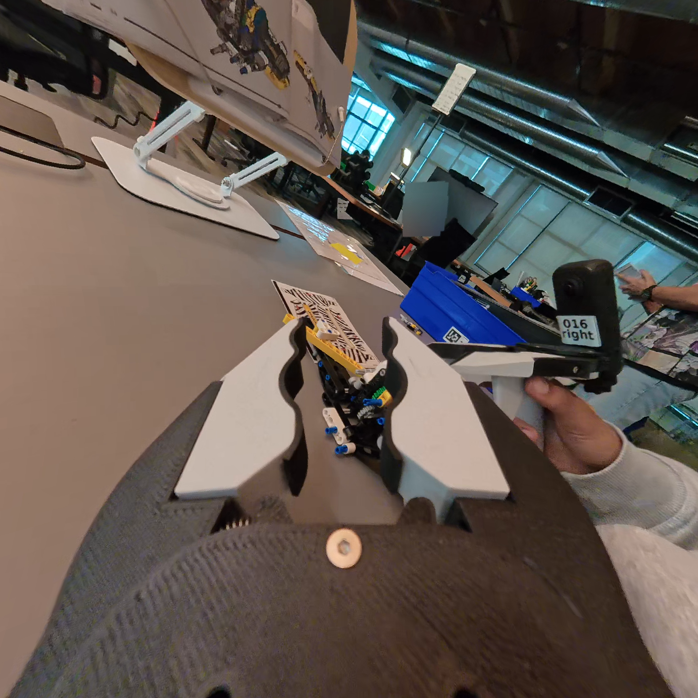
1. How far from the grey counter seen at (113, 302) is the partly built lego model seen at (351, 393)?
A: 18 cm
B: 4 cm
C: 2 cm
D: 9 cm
A
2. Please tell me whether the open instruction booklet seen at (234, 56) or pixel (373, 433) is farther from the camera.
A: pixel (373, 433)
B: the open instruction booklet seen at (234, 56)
B
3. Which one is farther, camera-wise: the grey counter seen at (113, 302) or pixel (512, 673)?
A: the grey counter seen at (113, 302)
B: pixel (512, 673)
A
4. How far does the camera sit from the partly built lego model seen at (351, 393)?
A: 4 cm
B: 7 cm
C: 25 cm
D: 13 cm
C
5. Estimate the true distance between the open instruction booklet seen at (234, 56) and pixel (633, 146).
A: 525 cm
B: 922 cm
A
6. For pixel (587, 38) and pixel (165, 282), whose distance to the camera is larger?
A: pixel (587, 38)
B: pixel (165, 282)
A
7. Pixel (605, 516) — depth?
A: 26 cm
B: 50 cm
A
